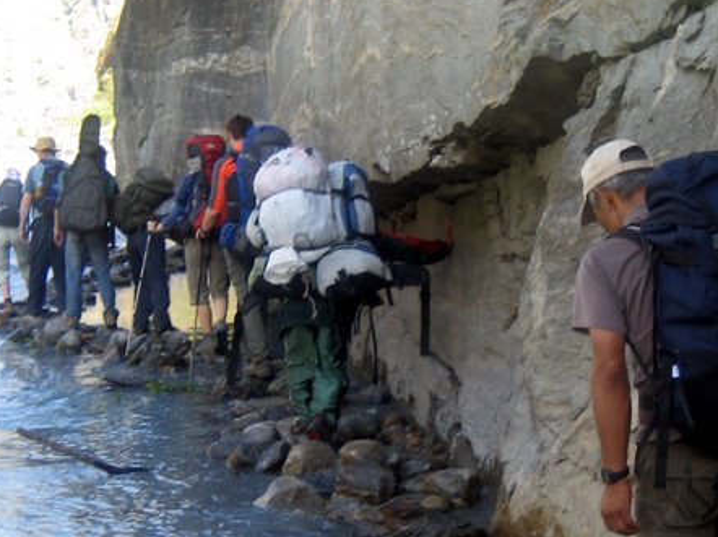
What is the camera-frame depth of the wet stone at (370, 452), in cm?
917.2
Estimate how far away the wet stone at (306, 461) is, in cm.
930.5
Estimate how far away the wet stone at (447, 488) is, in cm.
828.9
